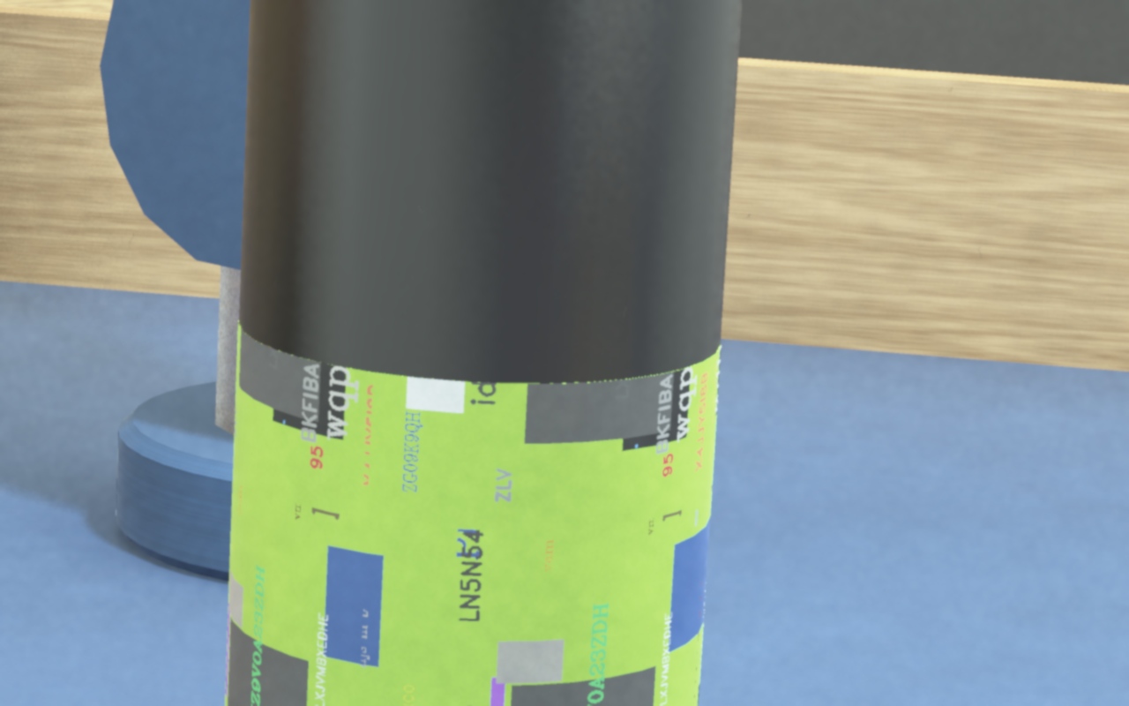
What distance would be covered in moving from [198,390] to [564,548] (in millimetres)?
520

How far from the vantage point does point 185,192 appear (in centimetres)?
107.1

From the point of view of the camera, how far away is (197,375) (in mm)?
1332

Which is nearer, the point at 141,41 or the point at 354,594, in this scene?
the point at 354,594

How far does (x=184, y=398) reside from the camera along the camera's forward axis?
1142 mm

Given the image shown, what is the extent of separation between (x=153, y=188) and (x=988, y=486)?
0.32 meters

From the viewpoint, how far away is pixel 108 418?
1260 millimetres

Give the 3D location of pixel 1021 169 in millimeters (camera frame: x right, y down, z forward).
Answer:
(174, -70, 1415)

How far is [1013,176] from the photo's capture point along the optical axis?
4.644ft

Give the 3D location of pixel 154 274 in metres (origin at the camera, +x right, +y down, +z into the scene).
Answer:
(-0.162, -0.031, 1.471)

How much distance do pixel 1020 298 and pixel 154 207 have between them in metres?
0.45

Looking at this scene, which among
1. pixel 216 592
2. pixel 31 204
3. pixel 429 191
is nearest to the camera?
pixel 429 191

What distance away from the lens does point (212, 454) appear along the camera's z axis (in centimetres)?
107.3

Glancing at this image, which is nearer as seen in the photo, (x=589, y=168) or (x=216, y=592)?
(x=589, y=168)

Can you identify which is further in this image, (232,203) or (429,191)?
(232,203)

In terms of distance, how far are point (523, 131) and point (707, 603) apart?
1.524 feet

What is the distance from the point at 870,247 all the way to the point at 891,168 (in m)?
0.03

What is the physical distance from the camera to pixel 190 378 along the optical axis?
132.8cm

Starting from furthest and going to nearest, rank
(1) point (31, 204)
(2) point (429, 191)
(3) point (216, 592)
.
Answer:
(1) point (31, 204) > (3) point (216, 592) > (2) point (429, 191)

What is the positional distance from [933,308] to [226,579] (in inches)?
17.29

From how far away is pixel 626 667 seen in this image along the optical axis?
65.9 centimetres

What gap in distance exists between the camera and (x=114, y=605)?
104.1 cm

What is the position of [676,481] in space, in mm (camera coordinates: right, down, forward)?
(20, 23, 660)
